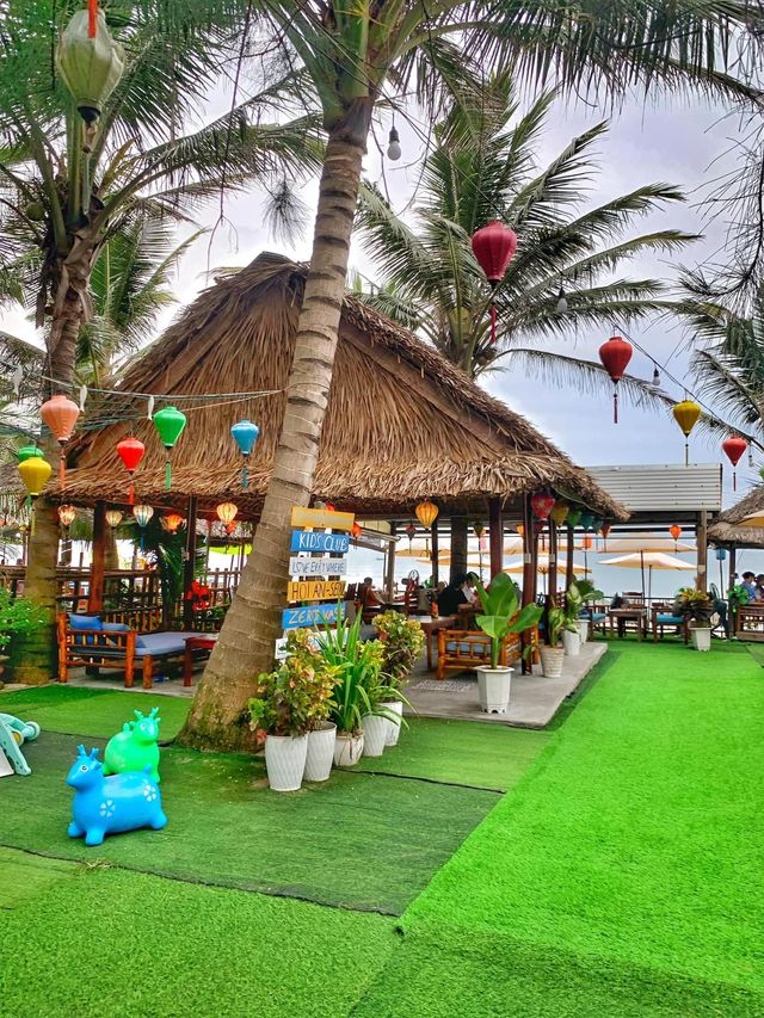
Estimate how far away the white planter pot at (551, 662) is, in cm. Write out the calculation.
Edges: (552, 646), (552, 678)
Physical size: about 39.5 cm
Size in the image = 678 - 646 = 32 px
Focal length: about 740 px
Depth = focal length * physical size / size in the image = 740 * 39.5 / 32 = 913.4 cm
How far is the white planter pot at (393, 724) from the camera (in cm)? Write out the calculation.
Edges: (391, 701), (395, 746)
Physical size: about 35.5 cm
Size in the image = sqrt((395 - 391)^2 + (746 - 701)^2) = 45 px
Depth = focal length * physical size / size in the image = 740 * 35.5 / 45 = 583.8 cm
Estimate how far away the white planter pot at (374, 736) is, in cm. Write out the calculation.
Edges: (378, 714), (371, 757)
Physical size: about 33.1 cm
Size in the image = sqrt((378 - 371)^2 + (757 - 714)^2) = 44 px
Depth = focal length * physical size / size in the image = 740 * 33.1 / 44 = 556.7 cm
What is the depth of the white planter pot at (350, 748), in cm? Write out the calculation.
Edges: (348, 733), (348, 767)
Physical size: about 24.3 cm
Size in the image = 767 - 733 = 34 px
Depth = focal length * physical size / size in the image = 740 * 24.3 / 34 = 528.9 cm
